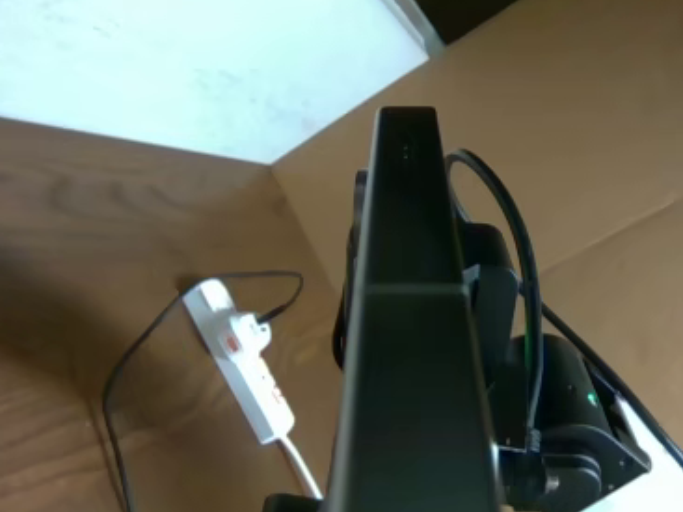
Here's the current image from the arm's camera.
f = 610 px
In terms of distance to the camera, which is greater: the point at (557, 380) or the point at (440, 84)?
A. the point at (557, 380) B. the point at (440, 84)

B. the point at (440, 84)

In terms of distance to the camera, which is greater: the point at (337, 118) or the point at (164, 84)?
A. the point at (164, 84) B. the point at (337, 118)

B. the point at (337, 118)

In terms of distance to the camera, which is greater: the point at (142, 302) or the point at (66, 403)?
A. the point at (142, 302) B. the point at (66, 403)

A. the point at (142, 302)

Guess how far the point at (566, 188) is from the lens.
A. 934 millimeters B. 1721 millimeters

A. 934 millimeters

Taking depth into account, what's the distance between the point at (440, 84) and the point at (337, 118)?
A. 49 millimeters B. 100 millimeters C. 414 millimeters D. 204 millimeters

D. 204 millimeters

